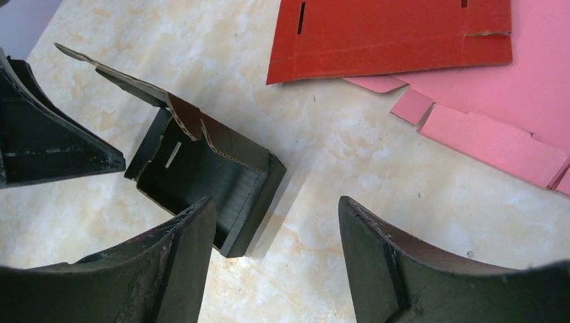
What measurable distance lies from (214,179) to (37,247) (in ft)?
0.904

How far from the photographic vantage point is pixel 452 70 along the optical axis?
0.657 ft

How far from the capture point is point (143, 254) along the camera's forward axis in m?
0.076

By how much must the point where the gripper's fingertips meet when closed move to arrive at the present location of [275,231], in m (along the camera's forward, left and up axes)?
(0.079, 0.004, -0.033)

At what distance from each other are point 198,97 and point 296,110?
4.67 inches

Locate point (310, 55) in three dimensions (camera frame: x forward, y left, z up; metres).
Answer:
(0.239, -0.021, 0.089)

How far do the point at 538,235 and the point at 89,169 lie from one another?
0.320 metres

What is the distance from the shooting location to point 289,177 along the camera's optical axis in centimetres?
23.6

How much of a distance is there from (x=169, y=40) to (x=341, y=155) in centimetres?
27.3

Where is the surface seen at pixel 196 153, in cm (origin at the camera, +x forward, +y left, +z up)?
(27.7, 8.5, 0.9)

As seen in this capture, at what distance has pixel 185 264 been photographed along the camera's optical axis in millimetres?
100

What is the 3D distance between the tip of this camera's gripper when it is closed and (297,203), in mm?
80

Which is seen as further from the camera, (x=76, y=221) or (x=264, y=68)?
(x=76, y=221)

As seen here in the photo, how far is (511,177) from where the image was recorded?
17.3 centimetres

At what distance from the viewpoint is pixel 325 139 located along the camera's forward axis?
0.232 meters

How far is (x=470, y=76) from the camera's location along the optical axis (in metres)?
0.194

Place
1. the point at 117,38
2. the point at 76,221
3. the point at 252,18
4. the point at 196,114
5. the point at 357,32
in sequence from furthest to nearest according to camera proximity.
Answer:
1. the point at 117,38
2. the point at 76,221
3. the point at 252,18
4. the point at 357,32
5. the point at 196,114

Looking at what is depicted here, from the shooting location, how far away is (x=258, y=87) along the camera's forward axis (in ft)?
0.907

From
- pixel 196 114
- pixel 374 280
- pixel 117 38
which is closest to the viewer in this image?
pixel 374 280

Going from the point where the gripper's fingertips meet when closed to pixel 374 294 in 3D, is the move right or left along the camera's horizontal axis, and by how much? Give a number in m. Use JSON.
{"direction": "right", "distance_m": 0.033}

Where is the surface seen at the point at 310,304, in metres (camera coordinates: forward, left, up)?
(0.202, -0.018, -0.098)

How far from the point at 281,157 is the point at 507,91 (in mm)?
161

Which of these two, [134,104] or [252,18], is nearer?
[252,18]

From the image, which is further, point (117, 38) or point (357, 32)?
point (117, 38)

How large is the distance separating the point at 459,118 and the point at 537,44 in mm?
66

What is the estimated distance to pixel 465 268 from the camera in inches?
2.51

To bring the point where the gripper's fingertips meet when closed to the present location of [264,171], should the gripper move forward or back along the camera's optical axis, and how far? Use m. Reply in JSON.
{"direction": "forward", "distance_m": 0.066}
